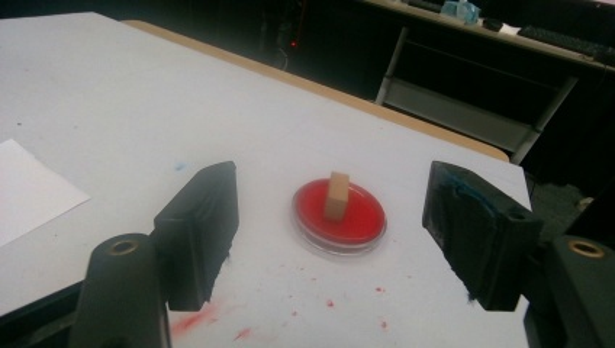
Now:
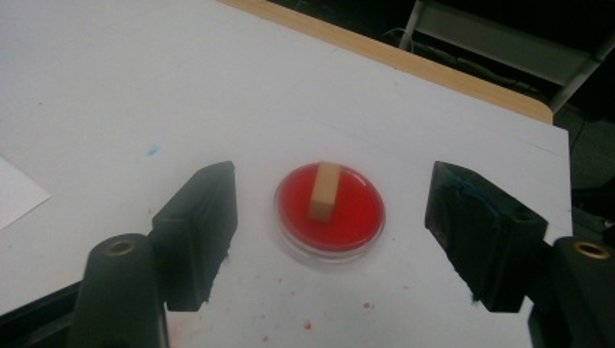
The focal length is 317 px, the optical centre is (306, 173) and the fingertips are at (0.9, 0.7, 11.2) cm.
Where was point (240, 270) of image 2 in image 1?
[265, 260]
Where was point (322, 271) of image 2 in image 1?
[337, 262]
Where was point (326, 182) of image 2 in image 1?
[339, 186]
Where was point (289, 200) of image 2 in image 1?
[306, 204]
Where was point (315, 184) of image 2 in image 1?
[329, 188]
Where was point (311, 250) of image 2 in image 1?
[327, 243]
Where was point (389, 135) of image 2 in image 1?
[380, 164]
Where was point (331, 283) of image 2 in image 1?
[346, 272]
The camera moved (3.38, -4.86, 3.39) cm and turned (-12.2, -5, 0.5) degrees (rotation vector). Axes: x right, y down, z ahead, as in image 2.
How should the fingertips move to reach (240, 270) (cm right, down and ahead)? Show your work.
Same point in image 1: (265, 260)
Lens distortion: small
With the camera's turn undone = (265, 260) rotated by (12.2, 5, -0.5) degrees = (294, 190)
Shift in y = 190 - 270 = -80 px
Pixels from centre = 190 - 173 = 17 px
Depth = (focal length × move down - pixels from centre × move ahead) / shift = (317 × (-4.86) - 17 × 3.39) / (-80) = (-1540.62 - 57.63) / (-80) = -1598.25 / (-80) = 20.0 cm
Right of the camera = (x - centre x) × depth / focal length = (240 - 306) × 20.0 / 317 = -4.2 cm
Down from the camera = (y - centre y) × depth / focal length = (270 - 173) × 20.0 / 317 = 6.1 cm
Offset = (right, down, depth) - fingertips = (-4.2, 6.1, 20.0) - (0.9, 0.7, 11.2) = (-5.1, 5.4, 8.8) cm
If I closed now, would that point be between the fingertips? no
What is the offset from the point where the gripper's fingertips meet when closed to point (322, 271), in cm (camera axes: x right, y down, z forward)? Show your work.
Same point in image 1: (337, 262)
Lens distortion: small
With the camera's turn undone = (337, 262) rotated by (12.2, 5, -0.5) degrees = (364, 193)
Shift in y = 193 - 271 = -78 px
Pixels from centre = 193 - 173 = 20 px
Depth = (focal length × move down - pixels from centre × move ahead) / shift = (317 × (-4.86) - 20 × 3.39) / (-78) = (-1540.62 - 67.8) / (-78) = -1608.42 / (-78) = 20.6 cm
Right of the camera = (x - centre x) × depth / focal length = (322 - 306) × 20.6 / 317 = 1.0 cm
Down from the camera = (y - centre y) × depth / focal length = (271 - 173) × 20.6 / 317 = 6.4 cm
Offset = (right, down, depth) - fingertips = (1.0, 6.4, 20.6) - (0.9, 0.7, 11.2) = (0.1, 5.7, 9.4) cm
If I closed now, would that point be between the fingertips? no
